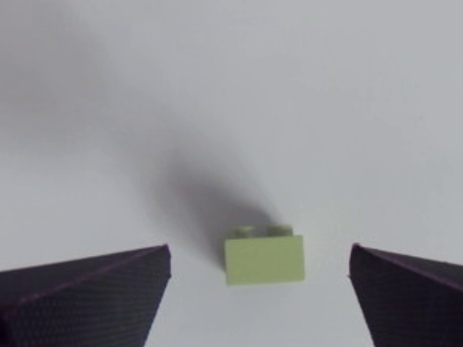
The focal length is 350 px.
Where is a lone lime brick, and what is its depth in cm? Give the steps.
Pixel: (265, 257)
Edge pixels: (224, 257), (303, 253)
Size in the image = √((303 - 224)² + (257 - 253)²) = 79 px
True size ≈ 3.1 cm
Depth = focal length × true size / size in the image = 350 × 3.1 / 79 = 13.7 cm
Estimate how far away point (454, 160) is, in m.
0.179
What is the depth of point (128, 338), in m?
0.078
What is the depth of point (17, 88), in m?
0.168
